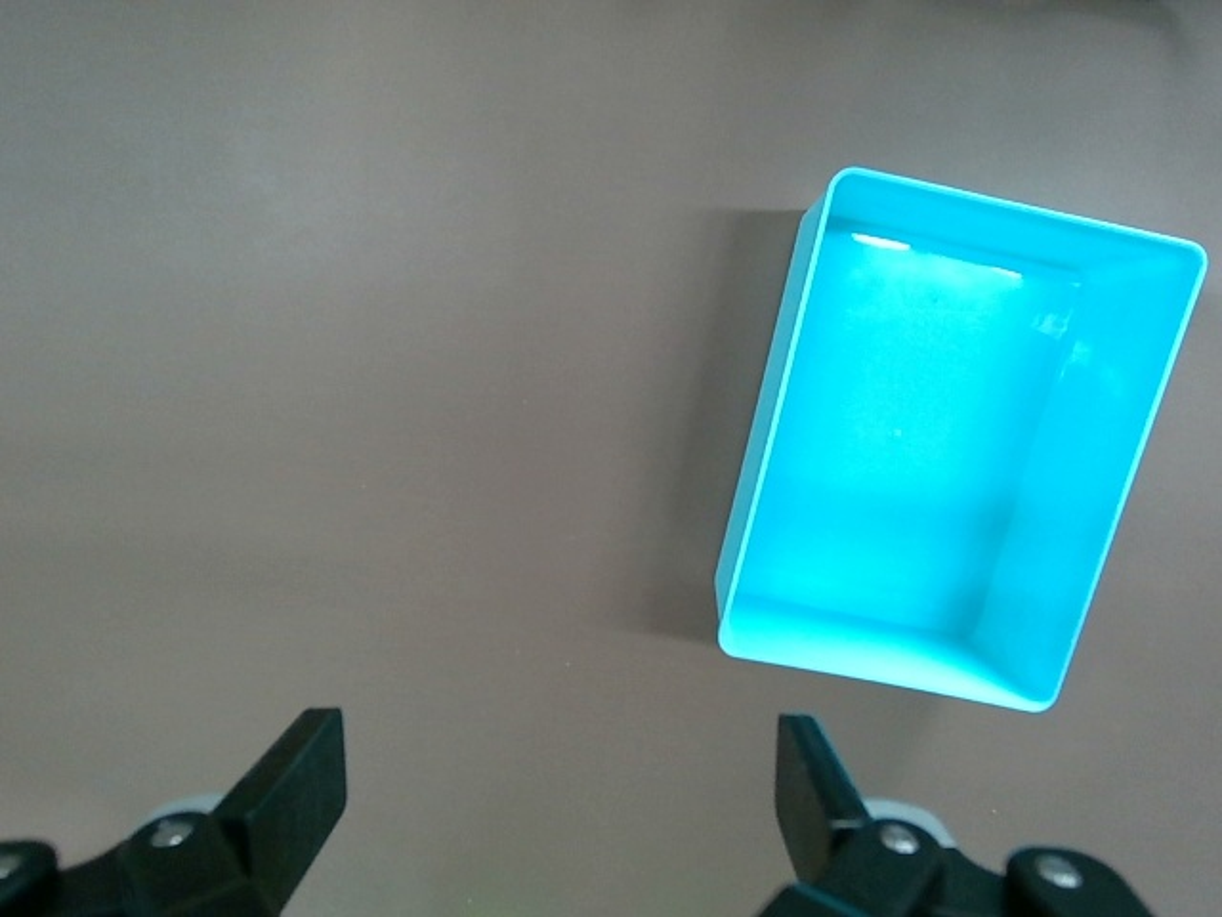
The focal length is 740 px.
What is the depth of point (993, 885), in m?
0.10
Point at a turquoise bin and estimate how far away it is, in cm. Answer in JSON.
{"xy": [974, 354], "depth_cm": 56.2}
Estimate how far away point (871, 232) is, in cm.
54.3
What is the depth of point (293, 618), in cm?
59.6
